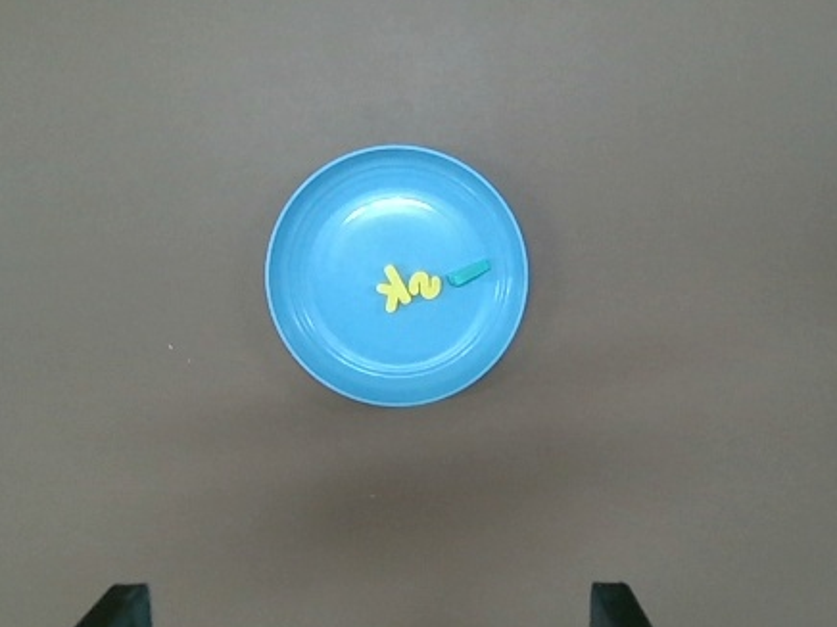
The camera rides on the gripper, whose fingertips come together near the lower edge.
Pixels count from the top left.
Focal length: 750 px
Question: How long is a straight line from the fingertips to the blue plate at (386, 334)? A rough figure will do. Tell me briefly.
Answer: 0.42 metres.

